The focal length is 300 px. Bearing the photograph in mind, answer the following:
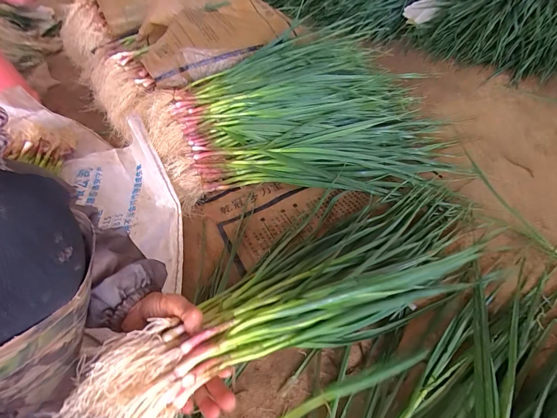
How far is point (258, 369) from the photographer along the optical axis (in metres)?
0.454

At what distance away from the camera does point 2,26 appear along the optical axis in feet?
4.500

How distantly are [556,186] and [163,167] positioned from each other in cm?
86.5

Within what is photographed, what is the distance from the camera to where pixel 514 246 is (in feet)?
1.805

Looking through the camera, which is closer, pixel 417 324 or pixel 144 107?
pixel 417 324

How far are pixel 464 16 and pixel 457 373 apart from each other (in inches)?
47.00

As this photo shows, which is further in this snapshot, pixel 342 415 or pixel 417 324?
pixel 417 324

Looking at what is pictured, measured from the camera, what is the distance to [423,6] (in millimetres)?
1178

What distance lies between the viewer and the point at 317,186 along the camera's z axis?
26.69 inches

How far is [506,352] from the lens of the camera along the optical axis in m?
0.428

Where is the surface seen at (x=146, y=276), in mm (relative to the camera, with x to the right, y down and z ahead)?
(-164, 84, 373)

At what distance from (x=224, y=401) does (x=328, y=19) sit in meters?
1.540

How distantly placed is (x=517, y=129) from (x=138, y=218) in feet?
3.185

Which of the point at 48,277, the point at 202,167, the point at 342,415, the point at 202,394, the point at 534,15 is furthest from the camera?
the point at 534,15

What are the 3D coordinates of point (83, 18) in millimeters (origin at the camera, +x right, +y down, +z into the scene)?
(-694, -678, 1068)

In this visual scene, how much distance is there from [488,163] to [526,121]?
23.9 cm

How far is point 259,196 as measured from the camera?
695mm

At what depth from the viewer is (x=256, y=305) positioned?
363 mm

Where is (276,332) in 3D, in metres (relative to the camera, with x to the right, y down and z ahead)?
(-0.002, 0.143, 0.350)

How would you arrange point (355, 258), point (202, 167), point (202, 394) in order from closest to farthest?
point (202, 394) < point (355, 258) < point (202, 167)

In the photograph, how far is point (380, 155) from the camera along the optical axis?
706 mm

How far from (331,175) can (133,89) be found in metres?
0.596

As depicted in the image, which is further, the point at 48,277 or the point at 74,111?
the point at 74,111
